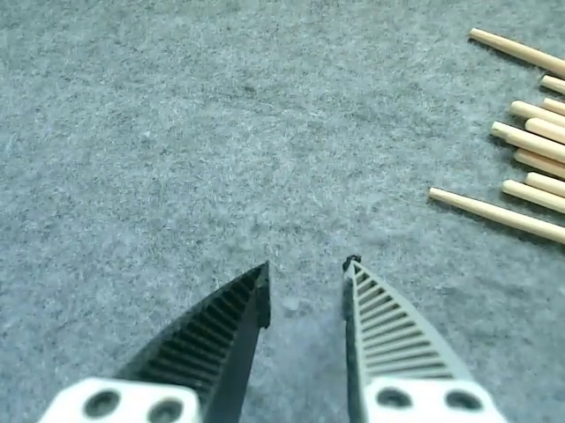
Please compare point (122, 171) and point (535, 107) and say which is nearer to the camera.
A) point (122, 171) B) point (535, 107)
B

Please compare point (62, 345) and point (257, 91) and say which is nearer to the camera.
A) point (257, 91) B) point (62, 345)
B

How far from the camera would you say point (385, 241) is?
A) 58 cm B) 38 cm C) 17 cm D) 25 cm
C

